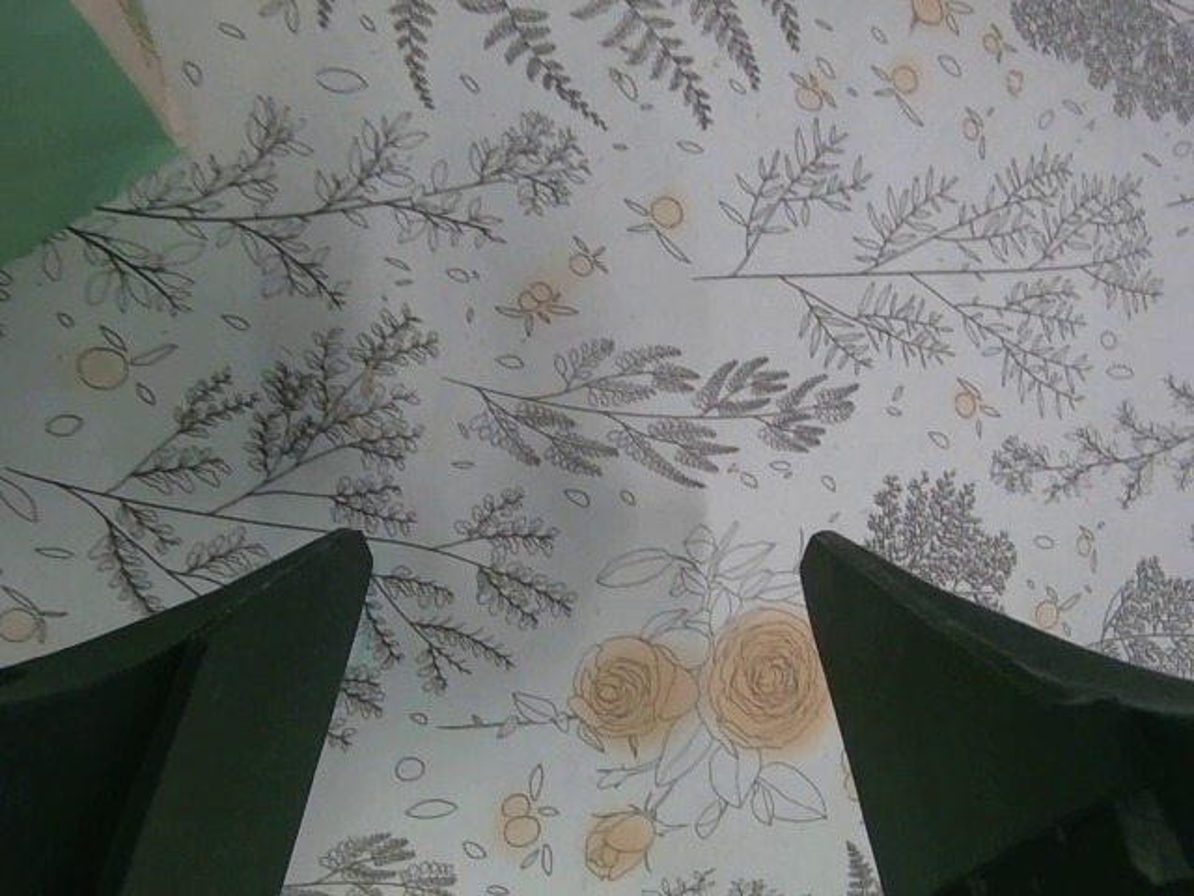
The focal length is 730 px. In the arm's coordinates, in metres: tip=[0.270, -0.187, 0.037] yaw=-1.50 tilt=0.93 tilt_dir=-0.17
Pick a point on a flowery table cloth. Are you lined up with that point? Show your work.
Flowery table cloth: pixel (586, 299)
Going straight down, the gripper lands at: (547, 535)
Gap right in the image ≈ 0.009 m
Gap up in the image ≈ 0.059 m
Image right, in the arm's axes = (cos(yaw), sin(yaw)) = (cos(-1.50), sin(-1.50)) = (0.071, -0.997)
Image up, in the arm's axes = (-sin(yaw), cos(yaw)) = (0.997, 0.071)
Move = gap right × image right + gap up × image up = 0.009 × (0.071, -0.997) + 0.059 × (0.997, 0.071) = (0.059, -0.005) m
Target = tip + move = (0.270, -0.187) + (0.059, -0.005) = (0.329, -0.192) m
Length of the move = √(0.059² + (-0.005)²) = 0.059 m
Lined up (within 0.02 m)? 0.059 ≥ 0.02, so no
